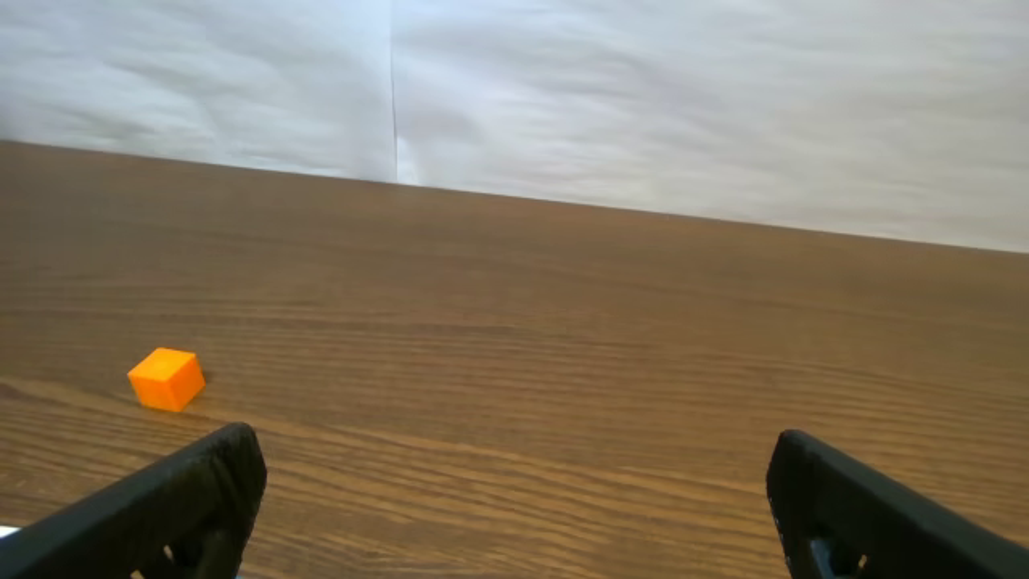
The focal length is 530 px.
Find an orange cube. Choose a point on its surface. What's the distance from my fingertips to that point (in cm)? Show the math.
Where the fingertips would meet: pixel (517, 451), depth ≈ 9.8 cm
Orange cube: pixel (166, 381), depth ≈ 30.8 cm
Forward = object depth - fingertip depth = 30.8 - 9.8 = 21.0 cm
Right of the fingertips ≈ -20.6 cm
Down from the fingertips ≈ 2.2 cm
Straight-line distance = √(forward² + right² + down²) = √(21.0² + (-20.6)² + 2.2²) = 29.5 cm
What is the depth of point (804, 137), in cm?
54.4
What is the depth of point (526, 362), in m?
0.379
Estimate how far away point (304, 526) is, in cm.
26.3
